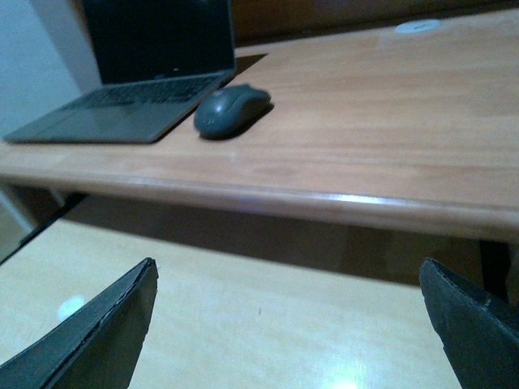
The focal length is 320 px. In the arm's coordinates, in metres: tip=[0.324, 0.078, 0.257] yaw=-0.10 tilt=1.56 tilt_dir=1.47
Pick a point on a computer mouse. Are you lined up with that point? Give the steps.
Computer mouse: pixel (228, 113)
Spot straight below the gripper: (304, 379)
Error right in the image ≈ -0.043 m
Error up in the image ≈ 0.244 m
Image right, in the arm's axes = (cos(yaw), sin(yaw)) = (cos(-0.10), sin(-0.10)) = (0.995, -0.100)
Image up, in the arm's axes = (-sin(yaw), cos(yaw)) = (0.100, 0.995)
Move = error right * image right + error up * image up = -0.043 * (0.995, -0.100) + 0.244 * (0.100, 0.995) = (-0.018, 0.247) m
Goal = tip + move = (0.324, 0.078) + (-0.018, 0.247) = (0.306, 0.325) m
Length of the move = sqrt((-0.018)^2 + 0.247^2) = 0.248 m
Lined up (within 0.02 m)? 0.248 >= 0.02, so no
